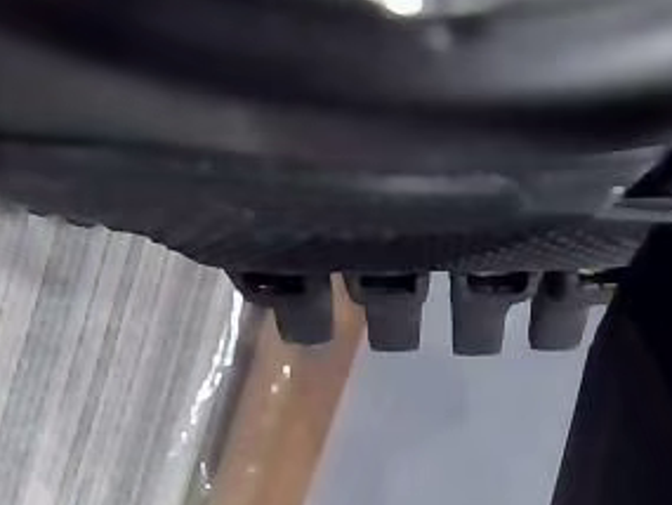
> What's the camera's distance to the spot at (635, 378)? Round it.
Around 2 in.
> How much distance separates the camera from the spot at (166, 388)? Round it.
Roughly 27 in from the viewpoint.
> Is the spot at (152, 340) nearer to the point the photo was taken from than the spot at (305, 451)? Yes or no?
No.
